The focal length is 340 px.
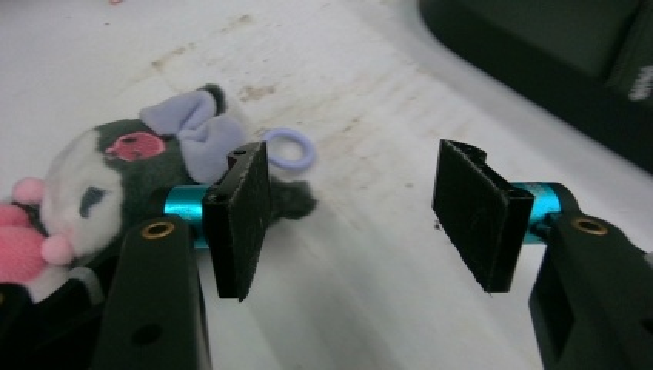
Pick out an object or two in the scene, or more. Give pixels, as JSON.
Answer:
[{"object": "small ring", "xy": [288, 147]}]

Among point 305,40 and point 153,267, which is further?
point 305,40

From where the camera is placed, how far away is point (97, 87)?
0.21m

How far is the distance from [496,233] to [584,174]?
11.5cm

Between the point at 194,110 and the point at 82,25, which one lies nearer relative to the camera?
the point at 194,110

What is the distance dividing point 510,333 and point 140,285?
0.13 meters

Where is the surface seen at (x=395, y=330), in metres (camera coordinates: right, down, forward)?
(0.027, 0.056, 0.129)

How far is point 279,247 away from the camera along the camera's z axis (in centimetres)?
14.8

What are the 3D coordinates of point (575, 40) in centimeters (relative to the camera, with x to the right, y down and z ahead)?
(15.3, -8.8, 20.4)

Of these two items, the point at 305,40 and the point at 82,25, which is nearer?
the point at 305,40

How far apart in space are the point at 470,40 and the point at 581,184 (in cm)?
9.6

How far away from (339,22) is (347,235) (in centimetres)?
15.4

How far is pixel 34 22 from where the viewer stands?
25.4 centimetres

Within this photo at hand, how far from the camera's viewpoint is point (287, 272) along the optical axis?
5.61 inches

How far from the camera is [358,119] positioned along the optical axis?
0.18m

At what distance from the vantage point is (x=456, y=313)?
0.428ft

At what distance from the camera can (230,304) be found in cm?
13.7

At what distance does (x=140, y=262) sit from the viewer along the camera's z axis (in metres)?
0.06
